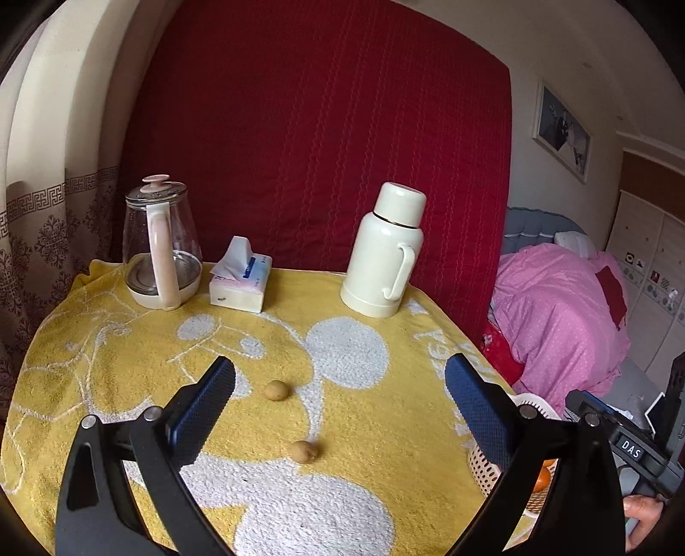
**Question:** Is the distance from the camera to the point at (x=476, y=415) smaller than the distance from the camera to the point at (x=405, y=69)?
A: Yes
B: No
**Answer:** A

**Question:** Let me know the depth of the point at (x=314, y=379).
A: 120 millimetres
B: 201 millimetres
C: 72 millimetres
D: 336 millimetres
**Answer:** D

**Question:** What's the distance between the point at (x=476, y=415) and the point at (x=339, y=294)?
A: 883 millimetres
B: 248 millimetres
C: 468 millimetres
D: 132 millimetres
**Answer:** C

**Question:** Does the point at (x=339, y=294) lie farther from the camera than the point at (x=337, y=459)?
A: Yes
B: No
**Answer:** A

